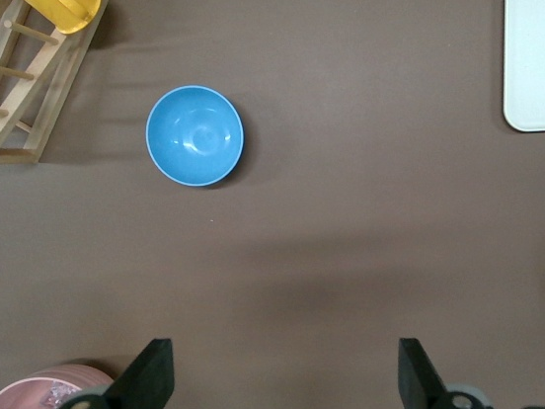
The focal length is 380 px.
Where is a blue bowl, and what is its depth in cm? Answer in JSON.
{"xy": [194, 133], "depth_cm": 55.3}
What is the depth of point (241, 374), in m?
0.61
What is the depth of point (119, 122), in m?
0.57
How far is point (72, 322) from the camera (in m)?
0.62
